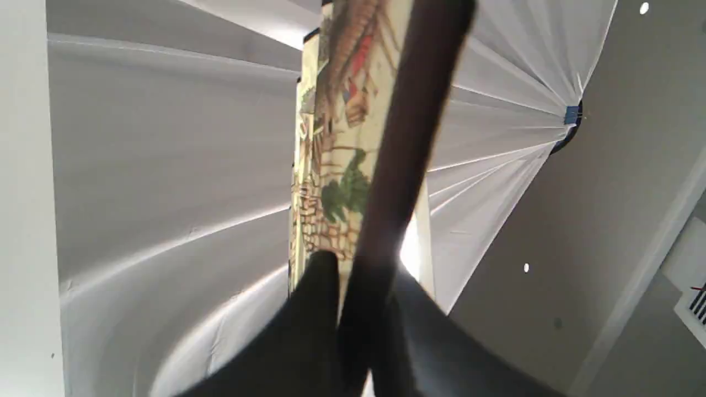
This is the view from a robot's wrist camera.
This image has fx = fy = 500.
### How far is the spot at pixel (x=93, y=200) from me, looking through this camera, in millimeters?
1377 millimeters

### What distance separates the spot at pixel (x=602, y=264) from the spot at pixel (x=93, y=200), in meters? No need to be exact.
3.13 meters

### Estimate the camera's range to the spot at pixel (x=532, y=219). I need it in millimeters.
3549 millimeters

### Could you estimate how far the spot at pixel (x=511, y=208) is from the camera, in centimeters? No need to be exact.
166 centimeters

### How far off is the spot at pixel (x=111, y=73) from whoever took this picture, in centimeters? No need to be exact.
121 centimeters

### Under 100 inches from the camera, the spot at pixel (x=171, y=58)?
yes

